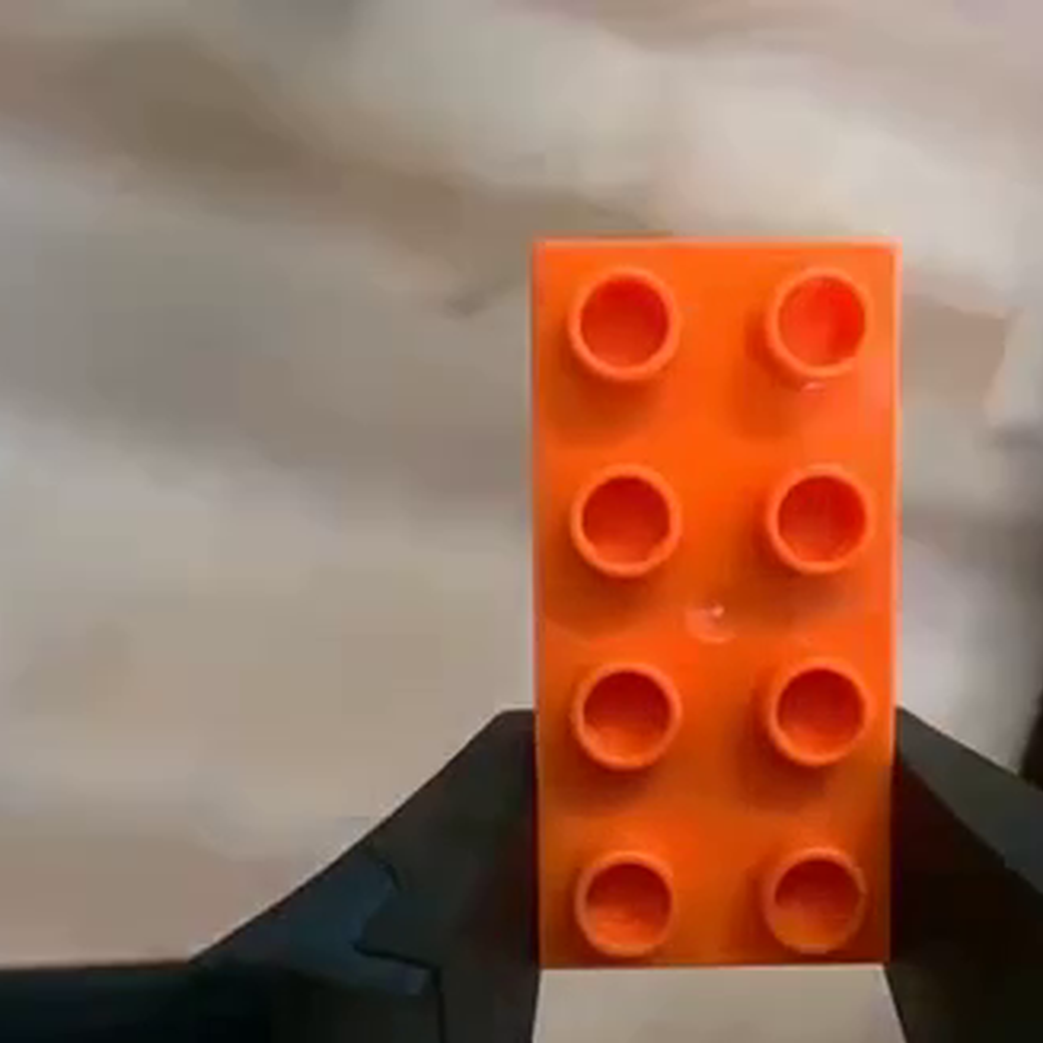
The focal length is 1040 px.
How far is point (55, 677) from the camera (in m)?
0.17
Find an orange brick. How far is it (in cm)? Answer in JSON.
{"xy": [712, 346], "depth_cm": 8.3}
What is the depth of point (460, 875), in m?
0.07
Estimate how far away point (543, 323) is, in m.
0.08
